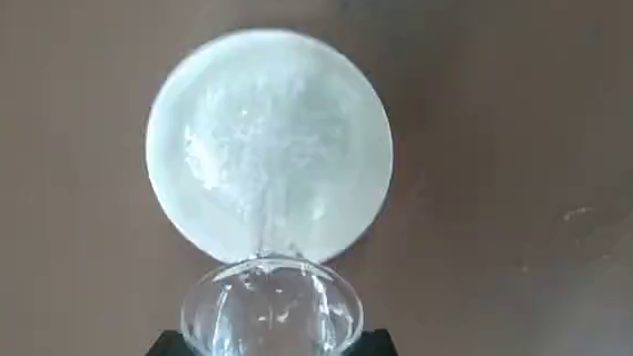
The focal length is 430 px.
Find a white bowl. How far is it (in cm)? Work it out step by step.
Position in the image: (269, 144)
Edge pixels: (146, 145), (391, 145)
Apparent size = 391 - 146 = 245 px
Physical size ≈ 11.7 cm
Distance = focal length × physical size / apparent size = 430 × 11.7 / 245 = 20.5 cm
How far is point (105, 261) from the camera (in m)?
0.273
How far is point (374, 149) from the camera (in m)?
0.210
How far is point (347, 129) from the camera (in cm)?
21.4
